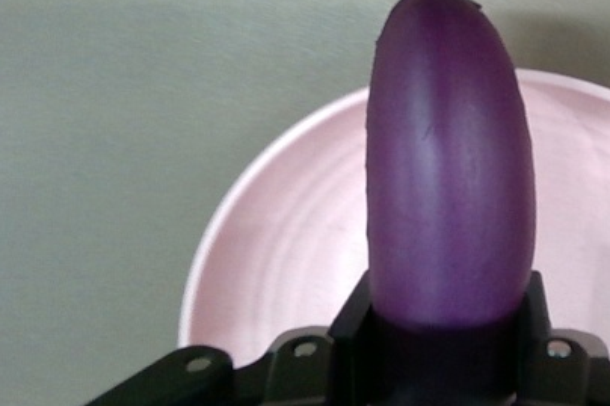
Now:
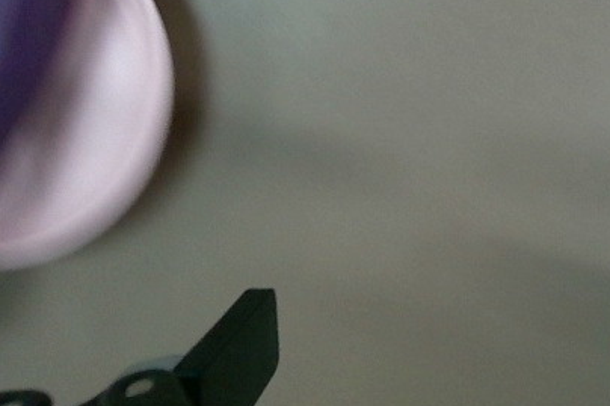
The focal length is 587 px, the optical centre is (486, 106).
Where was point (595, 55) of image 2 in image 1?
out of view
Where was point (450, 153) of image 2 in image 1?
out of view
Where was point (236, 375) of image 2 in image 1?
on the gripper
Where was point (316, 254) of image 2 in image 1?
out of view
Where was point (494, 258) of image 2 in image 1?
out of view
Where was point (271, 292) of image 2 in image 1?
on the gripper
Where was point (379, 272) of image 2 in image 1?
out of view
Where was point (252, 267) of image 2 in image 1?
out of view
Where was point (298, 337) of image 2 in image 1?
out of view
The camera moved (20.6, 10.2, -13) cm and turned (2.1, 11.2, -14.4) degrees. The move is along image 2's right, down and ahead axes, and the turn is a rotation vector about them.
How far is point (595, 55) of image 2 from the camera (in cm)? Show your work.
Match in image 1: out of view, so can't triangulate
Estimated depth ≈ 33.0 cm
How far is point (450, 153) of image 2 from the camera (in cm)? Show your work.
Match in image 1: out of view, so can't triangulate
Estimated depth ≈ 33.0 cm
